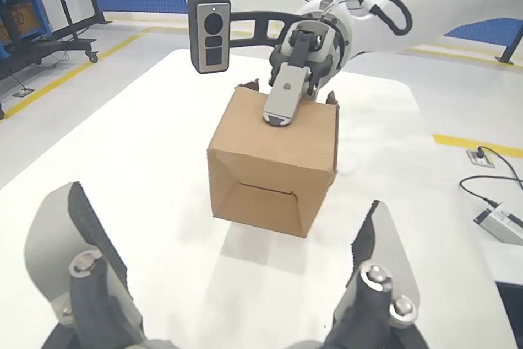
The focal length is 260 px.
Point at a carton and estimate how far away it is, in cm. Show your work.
Pixel: (279, 141)
Endpoints: (207, 149), (336, 174)
Apparent size = √((336 − 207)² + (174 − 149)²) = 131 px
True size ≈ 8.2 cm
Depth = focal length × true size / apparent size = 260 × 8.2 / 131 = 16.3 cm
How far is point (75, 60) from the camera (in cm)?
226.6
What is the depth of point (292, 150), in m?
0.169
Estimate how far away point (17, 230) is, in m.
0.287
